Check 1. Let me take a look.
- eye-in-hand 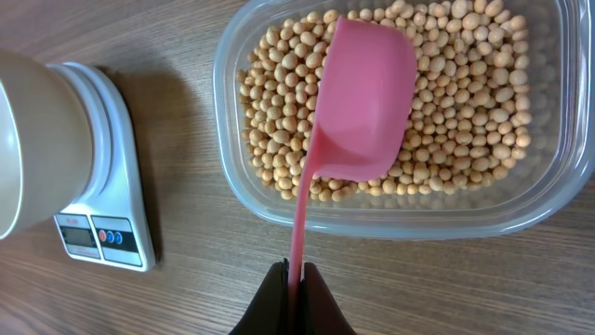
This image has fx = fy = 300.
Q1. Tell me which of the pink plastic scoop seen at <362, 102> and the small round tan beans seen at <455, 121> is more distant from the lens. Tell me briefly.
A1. The small round tan beans, by depth.

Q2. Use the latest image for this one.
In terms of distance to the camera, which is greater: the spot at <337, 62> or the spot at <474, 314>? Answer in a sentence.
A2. The spot at <474, 314>, it's more distant.

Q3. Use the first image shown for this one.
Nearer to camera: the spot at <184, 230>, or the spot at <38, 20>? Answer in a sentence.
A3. The spot at <184, 230> is closest.

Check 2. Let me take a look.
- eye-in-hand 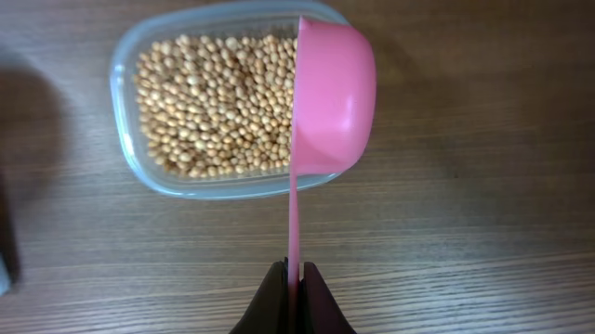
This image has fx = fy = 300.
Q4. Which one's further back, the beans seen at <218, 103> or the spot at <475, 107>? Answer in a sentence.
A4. It would be the spot at <475, 107>.

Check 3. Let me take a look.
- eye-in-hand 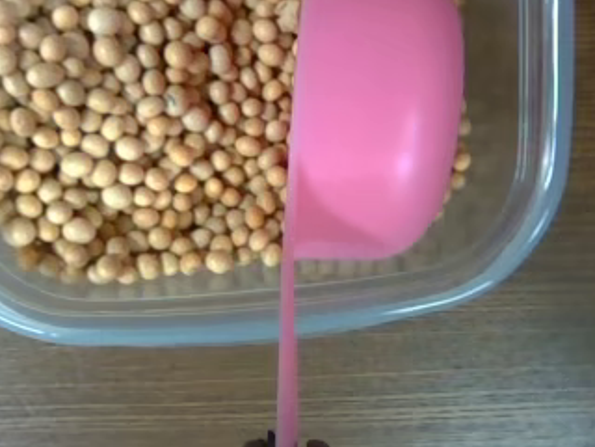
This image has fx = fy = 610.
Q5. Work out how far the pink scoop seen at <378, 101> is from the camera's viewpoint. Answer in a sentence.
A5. That's 11.4 cm.

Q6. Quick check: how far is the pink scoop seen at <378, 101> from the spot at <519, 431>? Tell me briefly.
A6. Best guess: 18.6 cm.

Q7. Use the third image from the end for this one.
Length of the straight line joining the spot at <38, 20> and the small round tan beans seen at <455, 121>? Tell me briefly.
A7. About 46.6 cm apart.

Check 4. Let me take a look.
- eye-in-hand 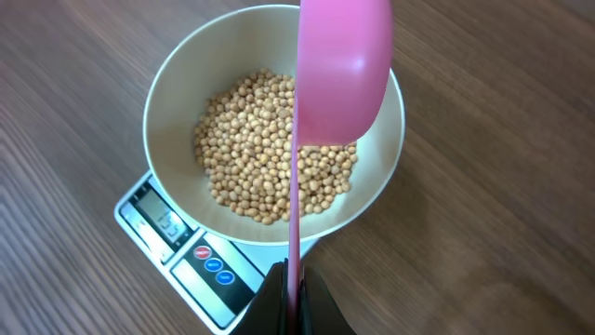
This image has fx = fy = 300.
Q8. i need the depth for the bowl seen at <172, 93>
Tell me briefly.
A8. Around 21.6 cm.

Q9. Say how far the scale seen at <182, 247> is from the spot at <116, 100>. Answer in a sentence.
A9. I get 17.7 cm.

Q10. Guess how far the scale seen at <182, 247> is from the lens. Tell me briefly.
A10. 25.4 cm.

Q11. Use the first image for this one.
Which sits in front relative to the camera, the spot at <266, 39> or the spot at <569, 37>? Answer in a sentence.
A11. The nearer one is the spot at <569, 37>.

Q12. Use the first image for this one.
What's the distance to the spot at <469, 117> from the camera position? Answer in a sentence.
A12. That's 14.5 cm.

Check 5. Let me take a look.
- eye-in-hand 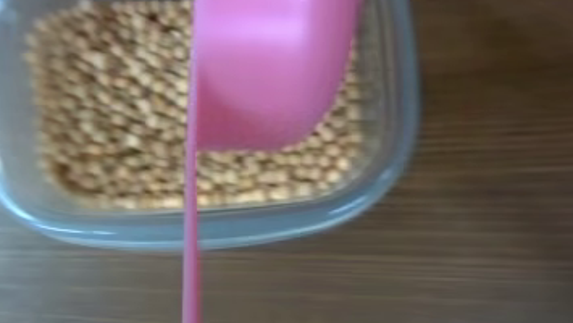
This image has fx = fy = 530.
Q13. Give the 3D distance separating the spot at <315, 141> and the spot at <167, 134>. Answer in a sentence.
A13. The distance is about 6.4 cm.

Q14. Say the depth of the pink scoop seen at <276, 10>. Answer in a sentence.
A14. I'd estimate 10.7 cm.

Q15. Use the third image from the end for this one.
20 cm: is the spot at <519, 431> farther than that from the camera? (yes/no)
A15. Yes

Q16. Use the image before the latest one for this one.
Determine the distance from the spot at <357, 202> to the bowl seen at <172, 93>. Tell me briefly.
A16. Estimated: 15.0 cm.

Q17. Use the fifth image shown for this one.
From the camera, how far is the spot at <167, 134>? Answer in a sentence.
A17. The depth is 22.8 cm.

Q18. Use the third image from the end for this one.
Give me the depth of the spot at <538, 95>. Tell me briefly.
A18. 15.3 cm.

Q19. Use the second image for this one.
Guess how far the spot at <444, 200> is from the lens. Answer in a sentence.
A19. That's 27.2 cm.

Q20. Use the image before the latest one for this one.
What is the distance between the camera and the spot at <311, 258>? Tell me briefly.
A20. Maybe 26.5 cm.

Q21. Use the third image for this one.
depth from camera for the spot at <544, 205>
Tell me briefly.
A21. 15.3 cm from the camera.

